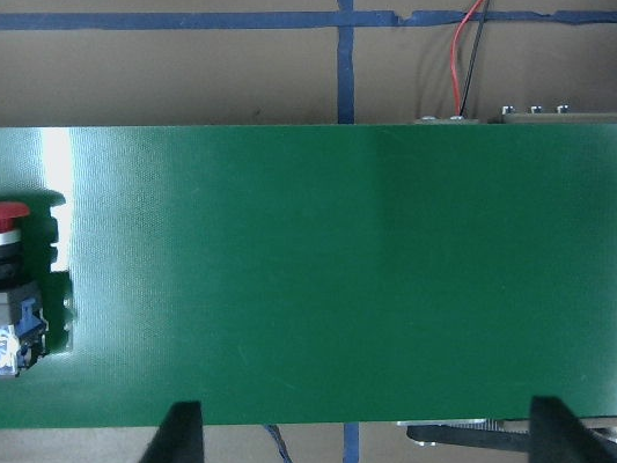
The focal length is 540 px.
What depth does the camera see pixel (479, 82) at? Use a full sentence. Answer: The depth of pixel (479, 82) is 332mm.
How much is the distance from pixel (604, 183) to pixel (568, 218)? Use a full sentence. Answer: The actual distance between pixel (604, 183) and pixel (568, 218) is close to 25mm.
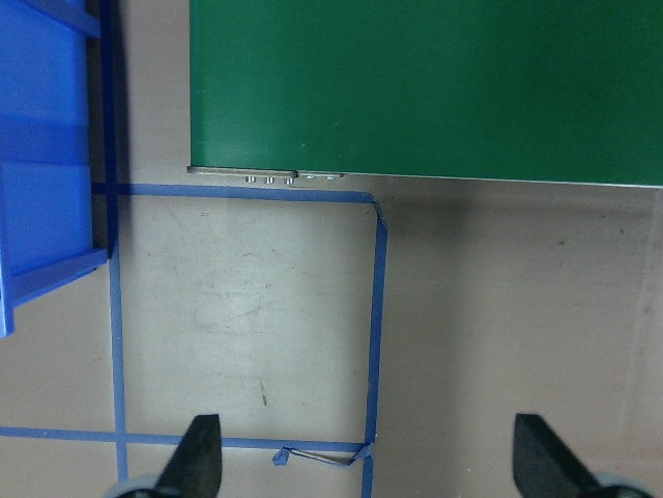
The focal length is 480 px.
What depth does the camera see pixel (268, 384) at? Use a full sentence. Answer: The depth of pixel (268, 384) is 454mm.
How much is the distance from pixel (50, 222) to pixel (5, 42)? Use a full sentence. Answer: The actual distance between pixel (50, 222) and pixel (5, 42) is close to 126mm.
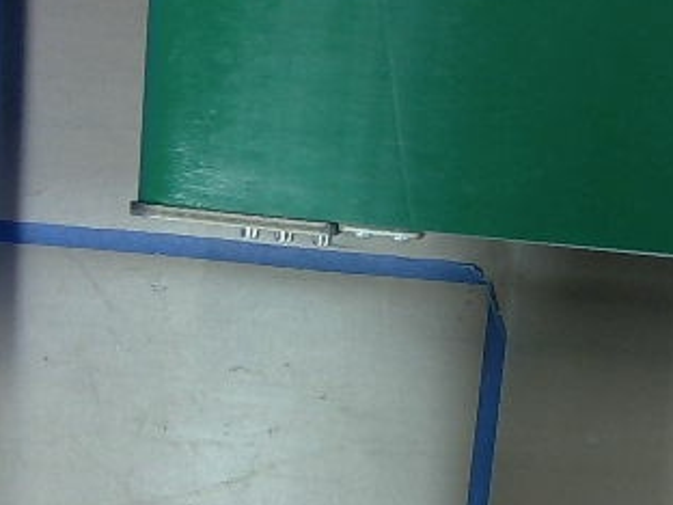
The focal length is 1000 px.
What depth does the camera see pixel (59, 128) at? Use a full sentence. Answer: The depth of pixel (59, 128) is 474mm.
How much is the distance from pixel (617, 76) to pixel (59, 128)? Use a full sentence. Answer: The actual distance between pixel (617, 76) and pixel (59, 128) is close to 251mm.
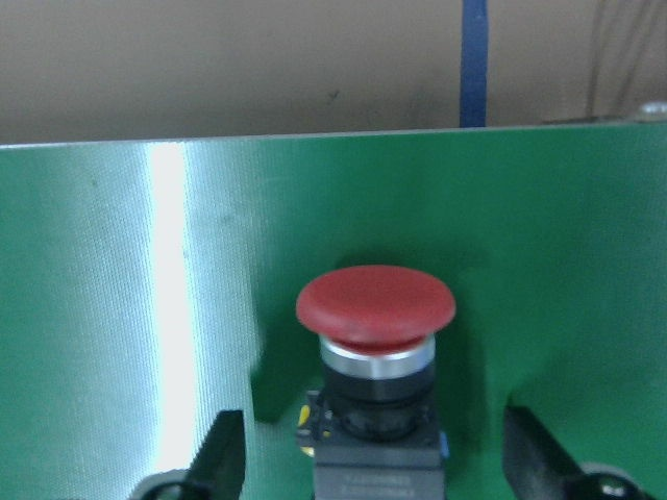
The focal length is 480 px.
What depth does the camera see pixel (327, 74) at? Use a full sentence. Answer: The depth of pixel (327, 74) is 197mm.
How much is the distance from pixel (191, 248) to pixel (113, 350)? Use a full sentence. Answer: The actual distance between pixel (191, 248) and pixel (113, 350) is close to 45mm.
